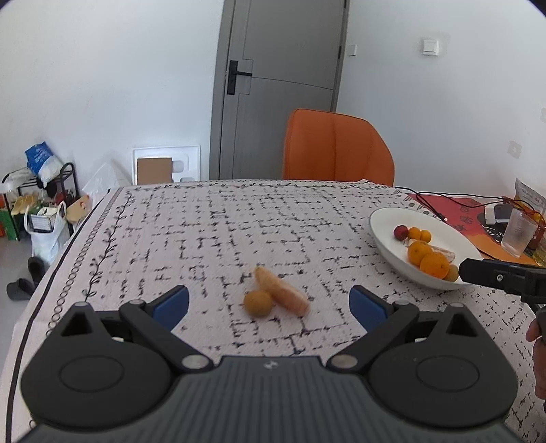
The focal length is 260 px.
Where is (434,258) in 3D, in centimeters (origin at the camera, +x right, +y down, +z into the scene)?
(21.2, 4.0, 27.7)

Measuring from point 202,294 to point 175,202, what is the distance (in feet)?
0.724

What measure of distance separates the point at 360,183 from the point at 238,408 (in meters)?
0.676

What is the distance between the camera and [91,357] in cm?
5.1

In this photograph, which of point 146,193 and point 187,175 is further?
point 187,175

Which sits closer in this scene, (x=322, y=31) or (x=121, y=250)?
(x=121, y=250)

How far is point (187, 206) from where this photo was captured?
405 mm

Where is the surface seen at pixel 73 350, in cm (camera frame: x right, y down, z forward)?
(-5.8, 3.6, 5.1)

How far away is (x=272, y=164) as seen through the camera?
178.7cm

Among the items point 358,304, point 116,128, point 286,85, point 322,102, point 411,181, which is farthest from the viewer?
point 322,102

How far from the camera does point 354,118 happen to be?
885 mm

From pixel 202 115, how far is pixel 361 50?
1145 mm

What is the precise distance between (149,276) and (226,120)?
1.506 m

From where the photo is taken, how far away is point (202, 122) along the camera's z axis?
1512 mm

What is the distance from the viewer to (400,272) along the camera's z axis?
0.958ft

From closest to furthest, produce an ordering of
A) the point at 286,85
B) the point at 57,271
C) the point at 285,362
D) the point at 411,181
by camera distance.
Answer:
the point at 285,362
the point at 57,271
the point at 411,181
the point at 286,85

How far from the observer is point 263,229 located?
0.363 m

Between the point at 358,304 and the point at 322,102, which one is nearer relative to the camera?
the point at 358,304

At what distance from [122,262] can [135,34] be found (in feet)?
5.348

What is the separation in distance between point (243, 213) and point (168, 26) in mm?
1541

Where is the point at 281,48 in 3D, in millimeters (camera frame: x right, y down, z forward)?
(71, -1188, 1380)

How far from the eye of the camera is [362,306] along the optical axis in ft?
0.390

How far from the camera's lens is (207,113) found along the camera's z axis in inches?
58.82
